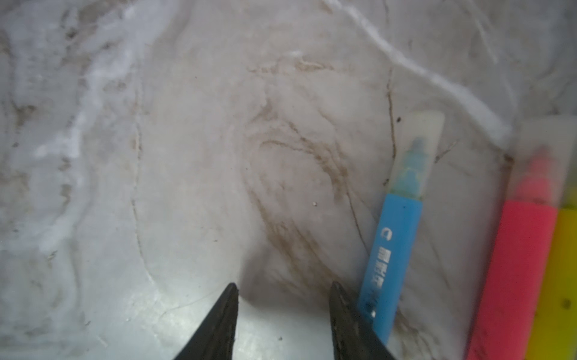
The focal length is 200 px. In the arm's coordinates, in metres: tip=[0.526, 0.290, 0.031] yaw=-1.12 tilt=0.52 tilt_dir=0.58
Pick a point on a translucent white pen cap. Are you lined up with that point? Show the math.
Translucent white pen cap: at (421, 129)
Spot straight below the gripper: (282, 287)
Offset right in the picture ≈ 0.067 m
Offset up in the picture ≈ 0.073 m
Picture right, in the arm's axes = (cos(yaw), sin(yaw)) = (cos(-1.12), sin(-1.12)) = (0.436, -0.900)
Picture up, in the arm's axes = (-sin(yaw), cos(yaw)) = (0.900, 0.436)
Move = offset right × picture right + offset up × picture up = 0.067 × (0.436, -0.900) + 0.073 × (0.900, 0.436) = (0.095, -0.028) m
Target = tip + move = (0.526, 0.290) + (0.095, -0.028) = (0.621, 0.262) m
Distance to move = √(0.095² + (-0.028)²) = 0.099 m
Lined up (within 0.02 m)? 0.099 ≥ 0.02, so no
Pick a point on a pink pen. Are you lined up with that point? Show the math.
Pink pen: at (508, 306)
Spot straight below the gripper: (282, 287)
Offset right in the picture ≈ 0.093 m
Offset up in the picture ≈ 0.000 m
Picture right, in the arm's axes = (cos(yaw), sin(yaw)) = (cos(-1.12), sin(-1.12)) = (0.436, -0.900)
Picture up, in the arm's axes = (-sin(yaw), cos(yaw)) = (0.900, 0.436)
Move = offset right × picture right + offset up × picture up = 0.093 × (0.436, -0.900) + 0.000 × (0.900, 0.436) = (0.041, -0.084) m
Target = tip + move = (0.526, 0.290) + (0.041, -0.084) = (0.567, 0.206) m
Distance to move = √(0.041² + (-0.084)²) = 0.093 m
Lined up (within 0.02 m)? 0.093 ≥ 0.02, so no
